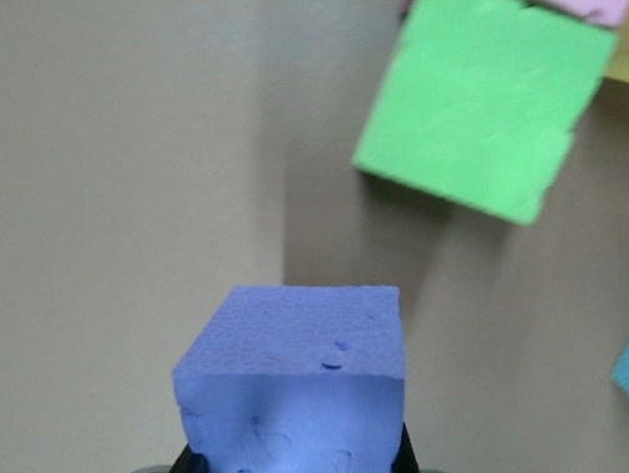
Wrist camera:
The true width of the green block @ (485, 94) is 6.1 cm.
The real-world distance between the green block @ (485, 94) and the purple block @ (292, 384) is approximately 10.3 cm.
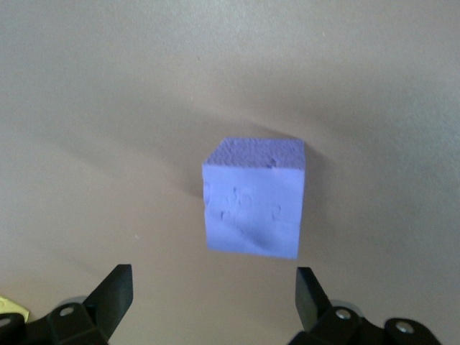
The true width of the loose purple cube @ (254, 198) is 5.9 cm.
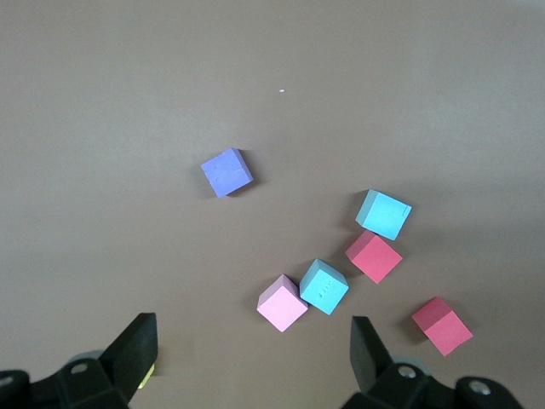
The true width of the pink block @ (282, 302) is 7.3 cm.
